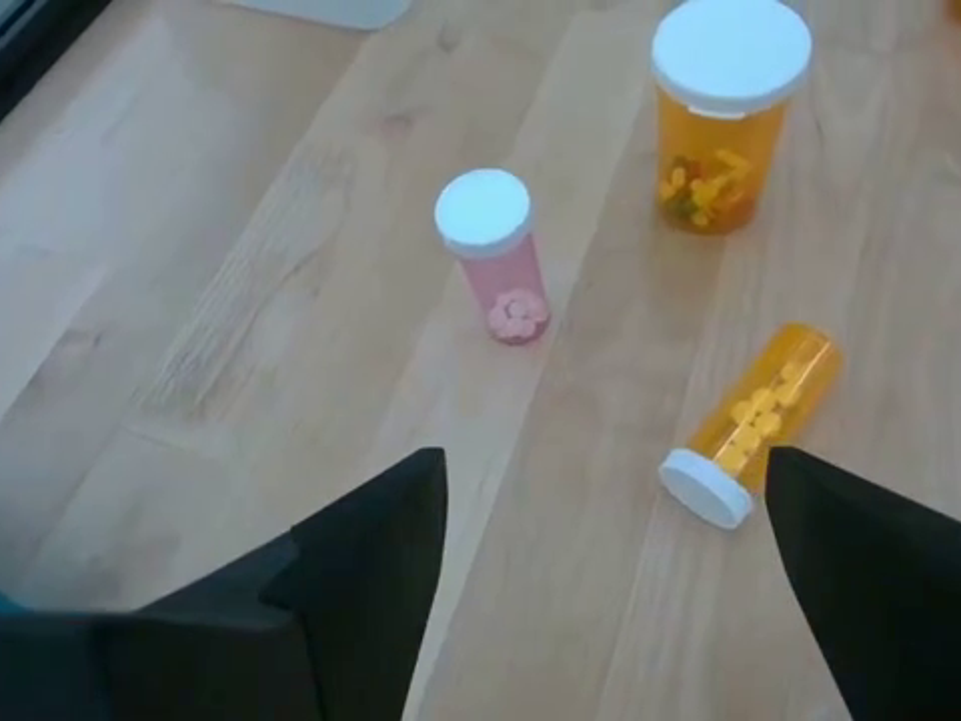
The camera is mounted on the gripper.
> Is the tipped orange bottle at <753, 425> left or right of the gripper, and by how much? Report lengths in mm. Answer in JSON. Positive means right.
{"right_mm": 48}
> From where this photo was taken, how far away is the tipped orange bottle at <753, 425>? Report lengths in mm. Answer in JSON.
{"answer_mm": 187}
